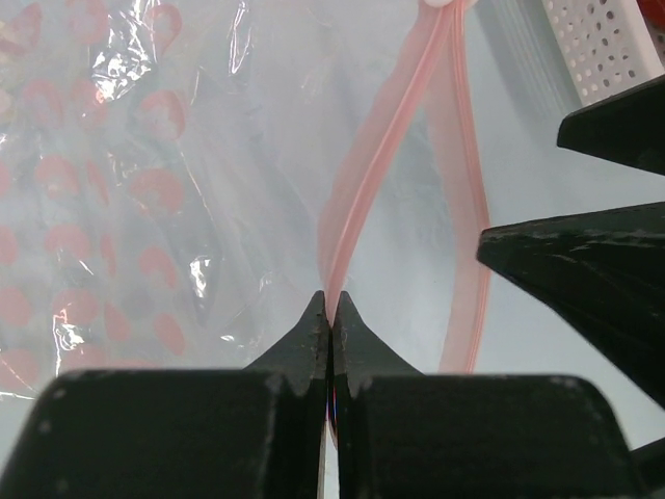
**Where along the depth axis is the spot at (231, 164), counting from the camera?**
Its depth is about 28.3 cm.

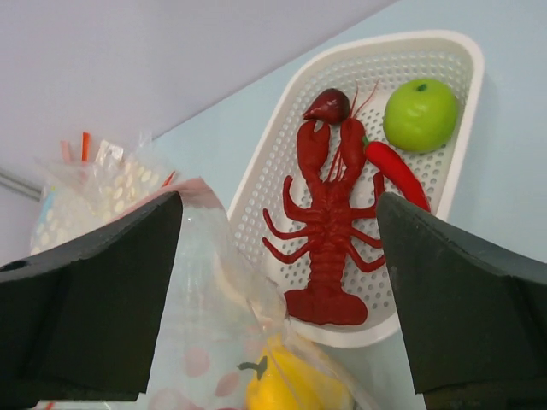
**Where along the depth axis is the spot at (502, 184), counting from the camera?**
Its depth is about 36.5 cm.

